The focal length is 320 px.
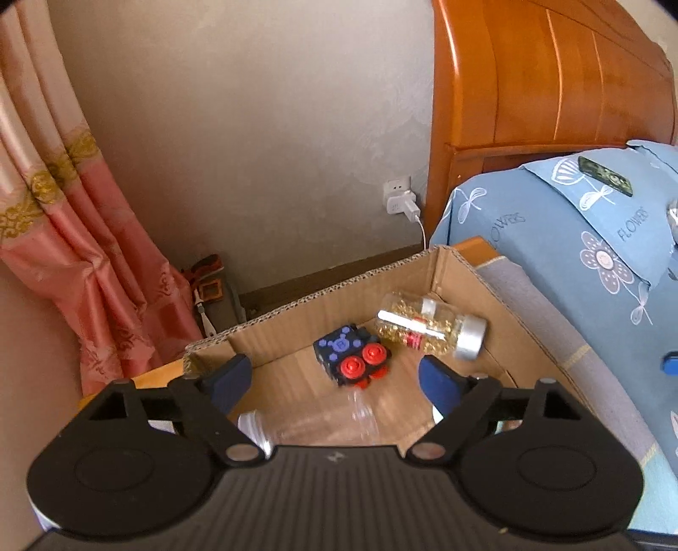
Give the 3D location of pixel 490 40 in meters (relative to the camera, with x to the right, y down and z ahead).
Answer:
(0.328, -0.519, 0.460)

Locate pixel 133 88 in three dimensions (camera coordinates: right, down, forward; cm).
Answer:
(-42.3, -40.9, 46.2)

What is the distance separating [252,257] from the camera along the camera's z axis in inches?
35.15

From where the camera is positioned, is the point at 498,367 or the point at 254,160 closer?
the point at 498,367

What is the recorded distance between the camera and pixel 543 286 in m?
0.470

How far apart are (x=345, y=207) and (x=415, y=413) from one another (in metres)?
0.721

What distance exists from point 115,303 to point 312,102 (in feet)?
1.913

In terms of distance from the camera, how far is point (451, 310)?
26.0 centimetres

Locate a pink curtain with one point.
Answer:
[64, 212]

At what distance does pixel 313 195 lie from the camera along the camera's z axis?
2.684 feet

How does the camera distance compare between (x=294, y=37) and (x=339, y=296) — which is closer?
(x=339, y=296)

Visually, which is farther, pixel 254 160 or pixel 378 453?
pixel 254 160

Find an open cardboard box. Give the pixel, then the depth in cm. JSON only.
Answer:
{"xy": [322, 293], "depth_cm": 25.8}

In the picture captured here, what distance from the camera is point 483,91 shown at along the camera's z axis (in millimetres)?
523

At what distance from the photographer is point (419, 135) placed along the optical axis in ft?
2.549

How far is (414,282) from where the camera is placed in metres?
0.301

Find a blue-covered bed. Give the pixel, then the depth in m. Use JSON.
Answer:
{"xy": [593, 237], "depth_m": 0.511}

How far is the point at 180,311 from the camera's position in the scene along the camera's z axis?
0.626 metres

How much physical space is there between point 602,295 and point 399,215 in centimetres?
64.3

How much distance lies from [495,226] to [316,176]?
457 millimetres
